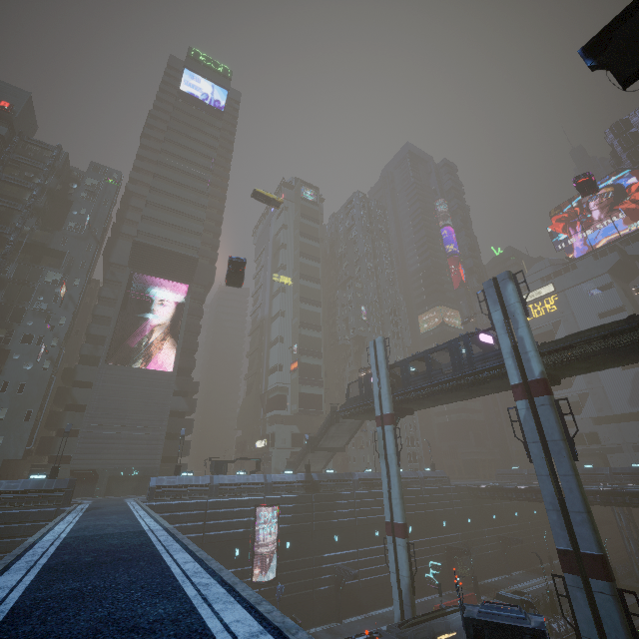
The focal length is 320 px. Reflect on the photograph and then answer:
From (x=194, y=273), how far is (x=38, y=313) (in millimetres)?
20113

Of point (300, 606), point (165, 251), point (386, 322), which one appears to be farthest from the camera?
point (386, 322)

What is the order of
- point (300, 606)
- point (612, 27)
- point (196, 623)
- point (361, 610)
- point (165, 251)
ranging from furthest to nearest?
1. point (165, 251)
2. point (361, 610)
3. point (300, 606)
4. point (612, 27)
5. point (196, 623)

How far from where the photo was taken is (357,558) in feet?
123

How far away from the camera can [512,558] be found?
163ft

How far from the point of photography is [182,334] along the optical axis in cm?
4778

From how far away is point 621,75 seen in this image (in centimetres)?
963

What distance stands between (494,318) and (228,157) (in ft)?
223

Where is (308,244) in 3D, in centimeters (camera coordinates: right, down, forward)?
(-277, -1818, 7706)

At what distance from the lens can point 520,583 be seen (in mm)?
43688

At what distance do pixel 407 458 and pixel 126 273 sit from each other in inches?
2366

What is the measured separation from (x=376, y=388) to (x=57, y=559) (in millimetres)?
27486

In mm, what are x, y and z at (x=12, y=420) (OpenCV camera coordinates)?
(-34624, 11429, 36031)

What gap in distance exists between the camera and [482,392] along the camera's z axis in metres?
27.9

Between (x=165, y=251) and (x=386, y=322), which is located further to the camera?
(x=386, y=322)

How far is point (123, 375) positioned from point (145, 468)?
39.5 feet

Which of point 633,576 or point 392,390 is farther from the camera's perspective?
point 633,576

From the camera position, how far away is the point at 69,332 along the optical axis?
44312 millimetres

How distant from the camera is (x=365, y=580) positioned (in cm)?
3669

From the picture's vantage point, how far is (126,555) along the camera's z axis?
9211 mm

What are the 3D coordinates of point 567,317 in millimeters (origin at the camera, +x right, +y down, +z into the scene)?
(60912, -613, 78438)

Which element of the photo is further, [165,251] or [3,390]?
[165,251]

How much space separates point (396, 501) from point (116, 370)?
122 feet
